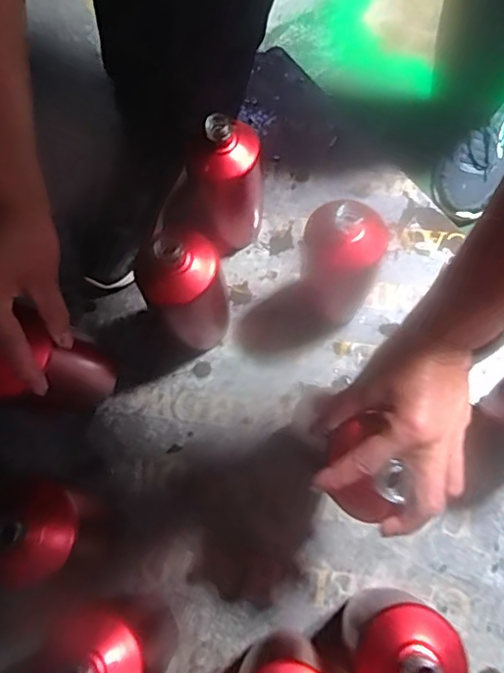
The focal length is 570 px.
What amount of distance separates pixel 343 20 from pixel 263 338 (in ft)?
2.096

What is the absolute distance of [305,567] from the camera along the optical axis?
60.8cm

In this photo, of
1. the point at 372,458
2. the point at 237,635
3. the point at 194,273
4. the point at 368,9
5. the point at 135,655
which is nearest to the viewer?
the point at 372,458

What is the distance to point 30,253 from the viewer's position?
428 mm

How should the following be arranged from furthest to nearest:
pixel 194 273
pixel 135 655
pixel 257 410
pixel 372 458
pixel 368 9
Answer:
pixel 368 9
pixel 257 410
pixel 194 273
pixel 135 655
pixel 372 458

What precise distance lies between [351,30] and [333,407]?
784 mm

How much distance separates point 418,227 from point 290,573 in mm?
435

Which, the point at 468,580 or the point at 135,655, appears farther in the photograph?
the point at 468,580

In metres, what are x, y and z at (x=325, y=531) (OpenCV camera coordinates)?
(0.078, 0.200, 0.619)

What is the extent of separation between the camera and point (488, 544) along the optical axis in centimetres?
60.5

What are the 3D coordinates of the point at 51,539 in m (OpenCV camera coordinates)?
(-0.149, 0.149, 0.455)

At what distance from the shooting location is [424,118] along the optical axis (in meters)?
0.865

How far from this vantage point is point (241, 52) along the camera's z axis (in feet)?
1.648

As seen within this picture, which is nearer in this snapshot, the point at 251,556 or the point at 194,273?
the point at 194,273

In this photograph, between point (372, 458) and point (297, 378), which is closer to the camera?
point (372, 458)

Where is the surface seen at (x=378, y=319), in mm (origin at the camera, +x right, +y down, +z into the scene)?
(155, -23, 686)

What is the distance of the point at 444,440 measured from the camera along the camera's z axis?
0.389m

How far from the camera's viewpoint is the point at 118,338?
27.48 inches

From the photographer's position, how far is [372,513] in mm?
422

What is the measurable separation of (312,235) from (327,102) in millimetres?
480

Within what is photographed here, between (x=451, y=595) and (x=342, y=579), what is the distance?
0.109 metres

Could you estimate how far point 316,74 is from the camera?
0.916 metres

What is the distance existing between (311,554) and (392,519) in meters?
0.222
